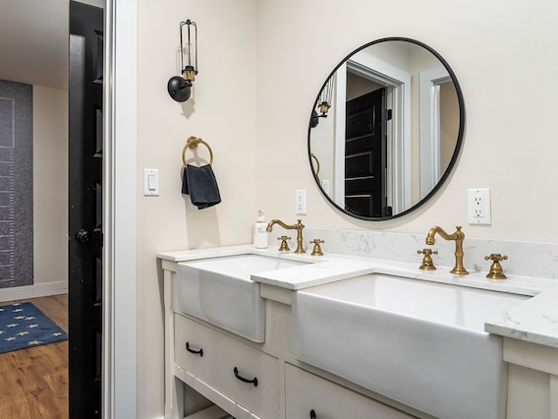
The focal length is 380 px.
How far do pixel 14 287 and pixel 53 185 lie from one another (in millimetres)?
1249

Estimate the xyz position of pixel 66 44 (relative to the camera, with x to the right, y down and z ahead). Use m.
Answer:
(-1.87, -1.45, 3.37)

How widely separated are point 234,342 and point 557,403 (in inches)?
37.2

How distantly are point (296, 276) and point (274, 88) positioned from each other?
4.02ft

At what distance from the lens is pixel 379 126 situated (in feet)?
5.13

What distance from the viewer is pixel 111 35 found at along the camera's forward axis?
64.1 inches

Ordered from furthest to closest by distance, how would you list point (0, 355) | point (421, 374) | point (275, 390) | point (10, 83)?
point (10, 83)
point (0, 355)
point (275, 390)
point (421, 374)

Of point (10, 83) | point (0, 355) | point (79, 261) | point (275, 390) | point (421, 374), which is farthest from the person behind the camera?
point (10, 83)

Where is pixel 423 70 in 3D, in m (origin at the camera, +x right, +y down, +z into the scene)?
(0.54, -0.52, 1.43)

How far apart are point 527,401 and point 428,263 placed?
65 cm

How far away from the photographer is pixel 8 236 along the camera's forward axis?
432 centimetres

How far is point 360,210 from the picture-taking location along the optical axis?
1.63 m

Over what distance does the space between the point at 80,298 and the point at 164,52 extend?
1.22 metres

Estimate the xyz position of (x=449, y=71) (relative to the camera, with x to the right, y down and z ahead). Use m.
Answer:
(0.60, -0.48, 1.35)

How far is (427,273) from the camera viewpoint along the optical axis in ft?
4.09

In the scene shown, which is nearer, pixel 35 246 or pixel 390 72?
pixel 390 72

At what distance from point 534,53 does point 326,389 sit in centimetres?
116

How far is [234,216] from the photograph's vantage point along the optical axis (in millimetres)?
2057

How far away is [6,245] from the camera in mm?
4309

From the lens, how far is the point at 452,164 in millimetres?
1347

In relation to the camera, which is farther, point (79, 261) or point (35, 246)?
point (35, 246)

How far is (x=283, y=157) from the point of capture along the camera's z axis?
6.53ft

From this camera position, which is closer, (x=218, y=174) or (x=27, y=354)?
(x=218, y=174)
